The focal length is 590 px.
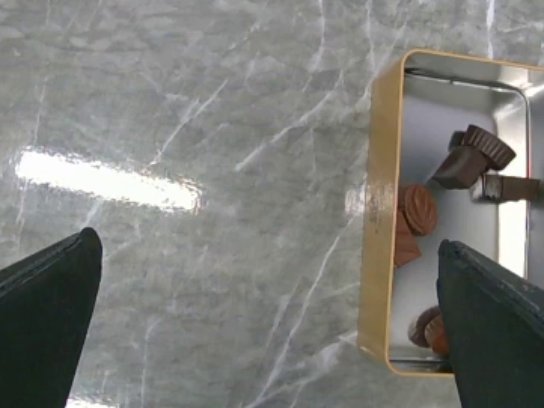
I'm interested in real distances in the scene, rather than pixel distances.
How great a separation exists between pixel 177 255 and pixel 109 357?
7.1 centimetres

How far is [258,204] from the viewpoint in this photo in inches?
14.69

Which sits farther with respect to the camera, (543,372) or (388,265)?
(388,265)

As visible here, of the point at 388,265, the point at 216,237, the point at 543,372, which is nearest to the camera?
the point at 543,372

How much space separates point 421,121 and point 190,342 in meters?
0.207

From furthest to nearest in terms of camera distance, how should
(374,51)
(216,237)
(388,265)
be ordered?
(374,51)
(216,237)
(388,265)

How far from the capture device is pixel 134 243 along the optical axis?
1.179 ft

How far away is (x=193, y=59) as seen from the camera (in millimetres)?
373

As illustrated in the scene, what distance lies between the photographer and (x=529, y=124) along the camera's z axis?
1.314ft

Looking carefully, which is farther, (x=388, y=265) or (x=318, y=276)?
(x=318, y=276)

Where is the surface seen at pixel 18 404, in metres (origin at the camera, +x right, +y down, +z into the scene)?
(-0.046, 0.036, 0.109)

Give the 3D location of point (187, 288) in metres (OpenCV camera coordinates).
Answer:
(-0.051, 0.051, 0.363)

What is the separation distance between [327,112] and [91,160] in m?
0.152

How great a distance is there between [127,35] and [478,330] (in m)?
0.311

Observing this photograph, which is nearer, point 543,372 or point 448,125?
point 543,372

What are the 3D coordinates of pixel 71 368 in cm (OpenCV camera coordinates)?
(-4.5, 3.7, 13.5)

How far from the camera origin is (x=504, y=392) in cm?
10.3

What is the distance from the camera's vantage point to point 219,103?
373 millimetres

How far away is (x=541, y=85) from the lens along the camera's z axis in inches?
14.98

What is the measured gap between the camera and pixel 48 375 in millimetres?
123

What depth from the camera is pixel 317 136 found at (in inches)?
15.07

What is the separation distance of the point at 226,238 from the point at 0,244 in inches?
5.17

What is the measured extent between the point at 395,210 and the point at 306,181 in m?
0.065
